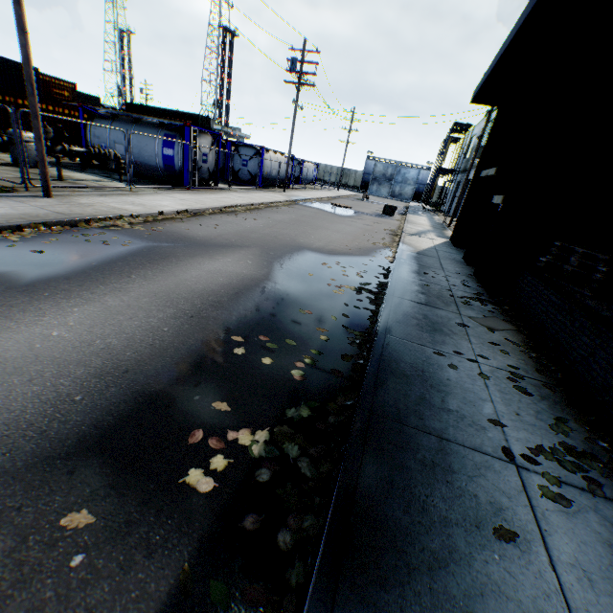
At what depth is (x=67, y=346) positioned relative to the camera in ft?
11.4

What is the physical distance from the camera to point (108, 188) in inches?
479

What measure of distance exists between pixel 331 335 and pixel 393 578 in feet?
10.5

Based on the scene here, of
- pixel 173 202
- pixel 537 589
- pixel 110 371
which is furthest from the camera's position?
pixel 173 202

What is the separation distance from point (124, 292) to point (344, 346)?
11.7ft

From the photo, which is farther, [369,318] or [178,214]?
[178,214]

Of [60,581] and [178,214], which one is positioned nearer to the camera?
[60,581]

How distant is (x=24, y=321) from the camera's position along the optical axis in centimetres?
376

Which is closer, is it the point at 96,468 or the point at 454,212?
the point at 96,468

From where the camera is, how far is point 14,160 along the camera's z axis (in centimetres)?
1324

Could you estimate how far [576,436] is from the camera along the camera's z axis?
331 centimetres

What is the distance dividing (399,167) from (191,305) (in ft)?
194

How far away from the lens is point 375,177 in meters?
56.8

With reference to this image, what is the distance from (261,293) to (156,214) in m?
6.25

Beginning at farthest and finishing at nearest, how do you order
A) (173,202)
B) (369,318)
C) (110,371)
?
(173,202)
(369,318)
(110,371)

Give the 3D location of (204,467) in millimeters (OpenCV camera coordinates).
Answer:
(-814, 1289, 2447)

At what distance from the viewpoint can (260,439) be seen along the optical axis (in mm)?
2783

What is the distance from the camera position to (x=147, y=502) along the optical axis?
2.14 meters

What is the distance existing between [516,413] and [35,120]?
40.2 ft

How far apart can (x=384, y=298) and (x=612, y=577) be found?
474 centimetres

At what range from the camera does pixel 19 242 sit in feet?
19.6

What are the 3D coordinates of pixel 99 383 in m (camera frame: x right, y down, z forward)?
(-2.07, 0.77, 3.06)

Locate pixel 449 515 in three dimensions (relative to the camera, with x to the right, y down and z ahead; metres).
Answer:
(1.04, 1.53, 2.23)
